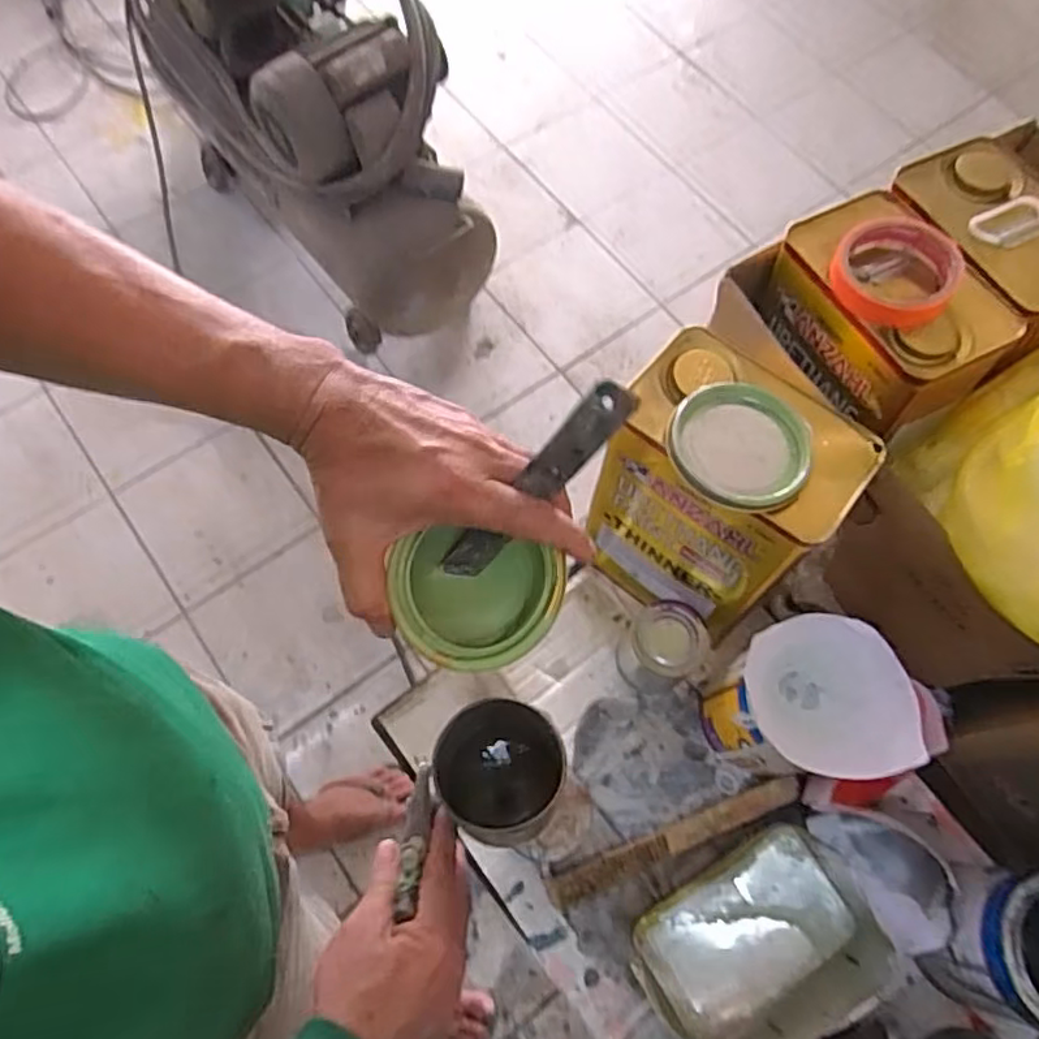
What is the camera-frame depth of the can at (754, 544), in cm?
60.2
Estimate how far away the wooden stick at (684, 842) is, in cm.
62.2
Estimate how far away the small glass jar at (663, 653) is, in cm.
65.8
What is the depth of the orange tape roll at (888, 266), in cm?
54.5
